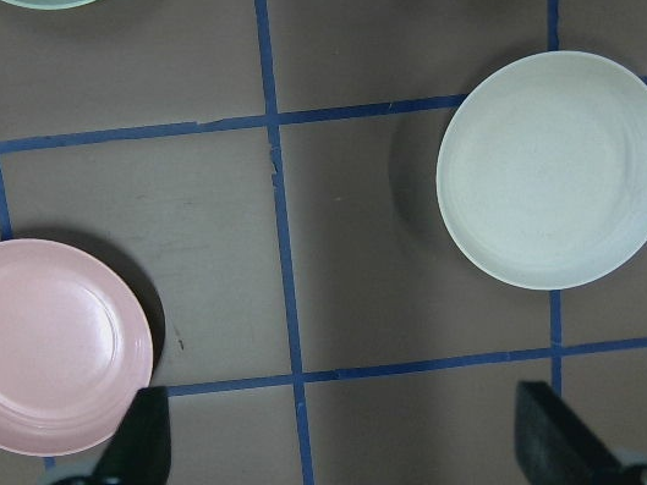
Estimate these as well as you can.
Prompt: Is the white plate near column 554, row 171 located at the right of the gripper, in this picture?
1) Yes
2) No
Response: 1)

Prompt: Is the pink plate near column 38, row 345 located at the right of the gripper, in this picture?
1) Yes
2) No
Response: 2)

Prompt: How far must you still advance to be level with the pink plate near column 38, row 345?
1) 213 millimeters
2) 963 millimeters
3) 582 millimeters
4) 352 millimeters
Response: 4)

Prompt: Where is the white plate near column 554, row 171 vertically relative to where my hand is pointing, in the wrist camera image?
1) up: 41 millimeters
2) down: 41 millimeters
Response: 1)

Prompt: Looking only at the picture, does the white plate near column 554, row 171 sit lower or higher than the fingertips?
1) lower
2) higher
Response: 2)

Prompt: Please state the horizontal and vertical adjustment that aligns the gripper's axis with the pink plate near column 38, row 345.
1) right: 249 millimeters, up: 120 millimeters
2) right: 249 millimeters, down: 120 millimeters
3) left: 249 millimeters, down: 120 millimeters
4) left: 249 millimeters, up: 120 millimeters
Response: 3)

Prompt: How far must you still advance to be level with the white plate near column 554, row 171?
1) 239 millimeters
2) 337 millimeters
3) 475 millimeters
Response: 2)

